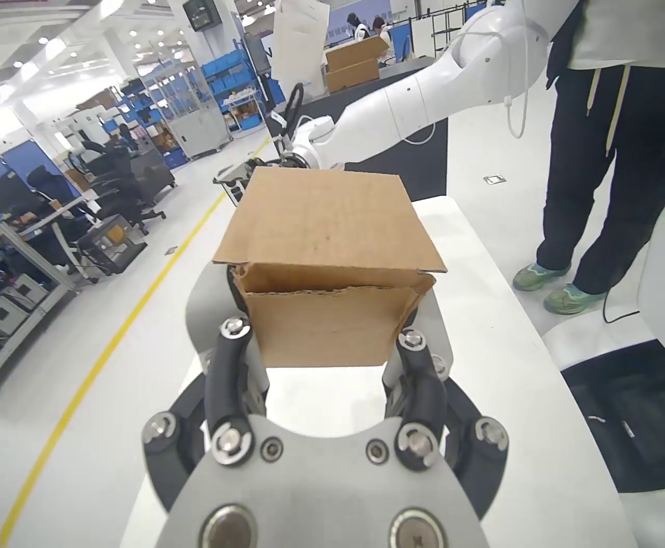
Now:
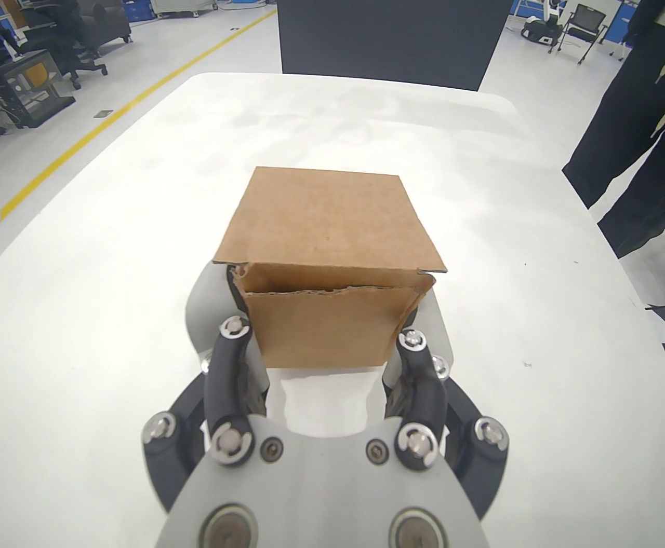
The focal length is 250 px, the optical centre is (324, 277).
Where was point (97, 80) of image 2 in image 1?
[160, 224]
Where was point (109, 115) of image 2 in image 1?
[176, 251]
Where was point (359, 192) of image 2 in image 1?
moved
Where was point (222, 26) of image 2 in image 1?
[240, 153]
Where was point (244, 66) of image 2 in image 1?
hidden
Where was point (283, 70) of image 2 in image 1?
hidden
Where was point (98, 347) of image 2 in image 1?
hidden
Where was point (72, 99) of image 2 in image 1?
[145, 244]
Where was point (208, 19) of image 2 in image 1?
[228, 151]
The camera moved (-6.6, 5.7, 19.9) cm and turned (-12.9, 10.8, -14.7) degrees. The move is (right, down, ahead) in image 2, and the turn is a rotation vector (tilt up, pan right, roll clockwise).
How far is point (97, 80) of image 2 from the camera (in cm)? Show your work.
Same point in image 1: (160, 224)
Lens distortion: too large to triangulate
Depth by eye ~ 219.1 cm
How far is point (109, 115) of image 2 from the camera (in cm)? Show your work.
Same point in image 1: (176, 251)
Lens distortion: too large to triangulate
Depth by eye ~ 174.1 cm
